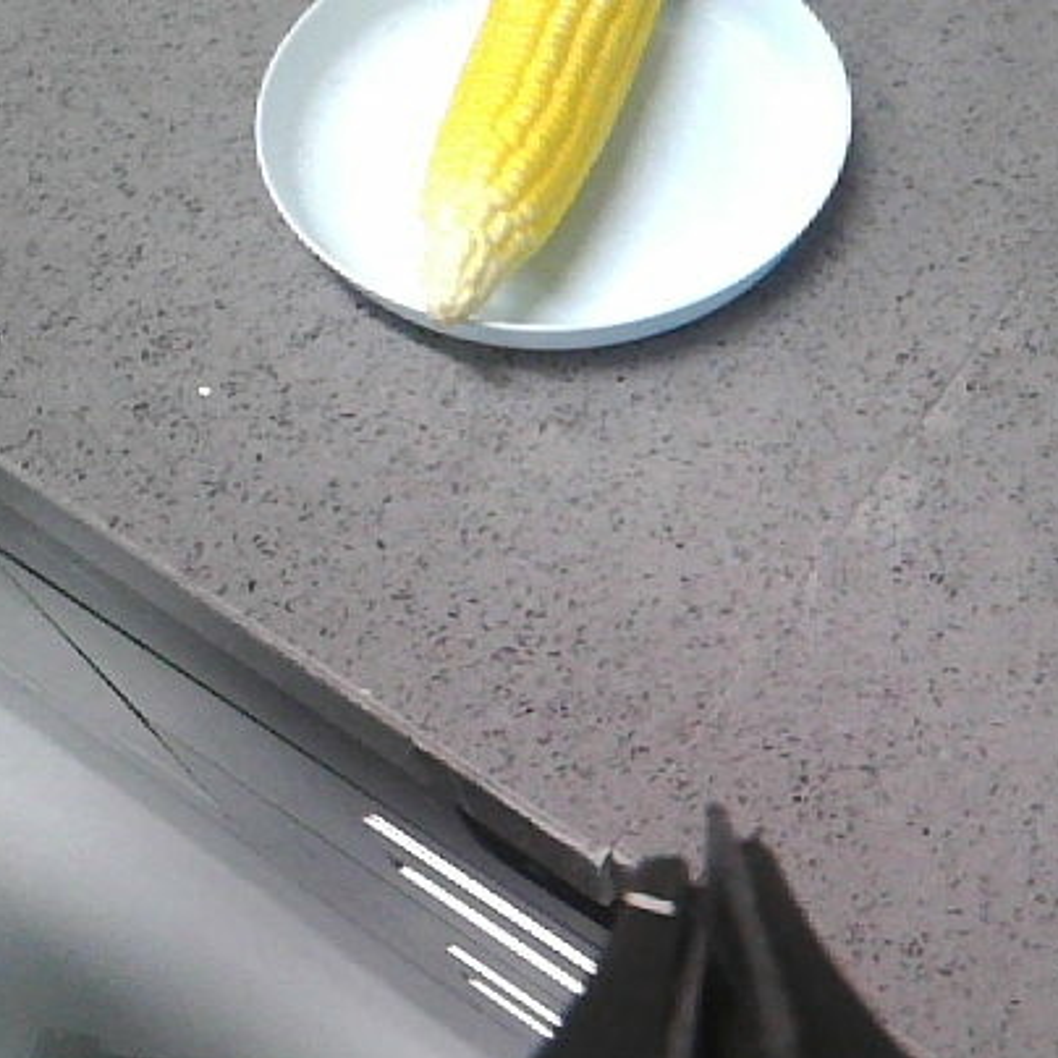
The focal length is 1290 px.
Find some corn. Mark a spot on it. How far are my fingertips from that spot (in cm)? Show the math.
Where the fingertips would meet: pixel (721, 952), depth ≈ 11.7 cm
Corn: pixel (543, 90), depth ≈ 36.5 cm
Forward = object depth - fingertip depth = 36.5 - 11.7 = 24.8 cm
Right of the fingertips ≈ -4.4 cm
Down from the fingertips ≈ -17.5 cm
Total distance = √(forward² + right² + down²) = √(24.8² + (-4.4)² + (-17.5)²) = 30.7 cm
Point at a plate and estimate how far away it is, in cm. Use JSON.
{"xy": [724, 158], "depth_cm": 41.9}
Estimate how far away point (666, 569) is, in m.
0.347
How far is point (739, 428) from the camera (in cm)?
37.0
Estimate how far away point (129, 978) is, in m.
1.170
